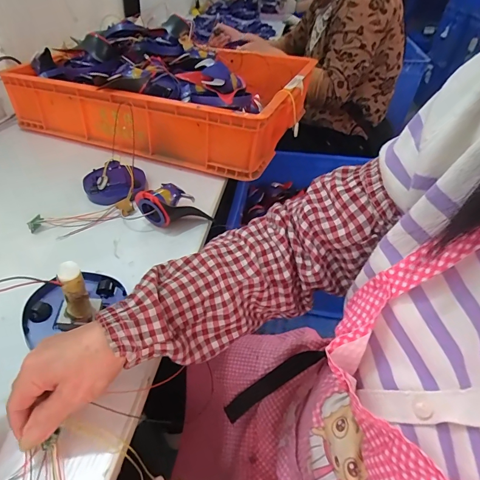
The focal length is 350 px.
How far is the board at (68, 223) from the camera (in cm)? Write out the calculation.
Endpoints: (28, 226), (121, 216)
Actual size: about 14.3 cm
Size in the image = sqrt((121 - 28)^2 + (226 - 216)^2) = 94 px
Distance from the camera = focal length * actual size / size in the image = 350 * 14.3 / 94 = 53.2 cm
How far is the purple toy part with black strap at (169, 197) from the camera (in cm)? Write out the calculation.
Endpoints: (134, 197), (212, 220)
Actual size: about 12.4 cm
Size in the image = sqrt((212 - 134)^2 + (220 - 197)^2) = 81 px
Distance from the camera = focal length * actual size / size in the image = 350 * 12.4 / 81 = 53.6 cm
